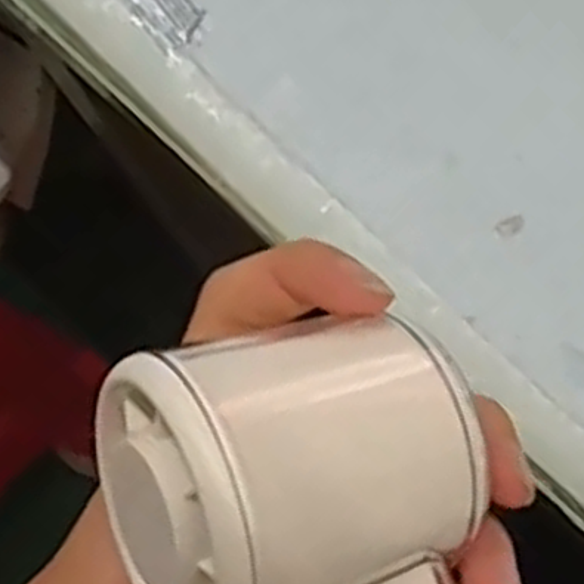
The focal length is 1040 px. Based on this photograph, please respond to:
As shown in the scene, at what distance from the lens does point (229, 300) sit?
0.220m

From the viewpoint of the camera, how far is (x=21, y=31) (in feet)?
1.823

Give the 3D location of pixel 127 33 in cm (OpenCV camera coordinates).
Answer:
(-4.7, -7.5, 32.1)

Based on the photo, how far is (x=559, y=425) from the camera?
268mm

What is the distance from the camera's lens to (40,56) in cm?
60.9

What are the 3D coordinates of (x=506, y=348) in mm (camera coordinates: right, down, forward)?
(58, 15, 278)

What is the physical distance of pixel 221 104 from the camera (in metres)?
0.313

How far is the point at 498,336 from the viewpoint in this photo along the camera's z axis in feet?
0.918

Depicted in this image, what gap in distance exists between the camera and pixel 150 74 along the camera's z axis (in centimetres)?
31.7

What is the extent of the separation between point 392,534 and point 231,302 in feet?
0.205

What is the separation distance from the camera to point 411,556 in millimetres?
186

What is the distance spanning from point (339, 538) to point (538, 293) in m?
0.126

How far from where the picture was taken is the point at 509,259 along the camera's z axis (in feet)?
0.938

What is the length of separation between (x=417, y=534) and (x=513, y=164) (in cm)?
14.0

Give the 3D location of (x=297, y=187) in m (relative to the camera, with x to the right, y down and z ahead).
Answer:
(0.002, -0.029, 0.301)

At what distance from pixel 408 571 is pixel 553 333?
11.1cm
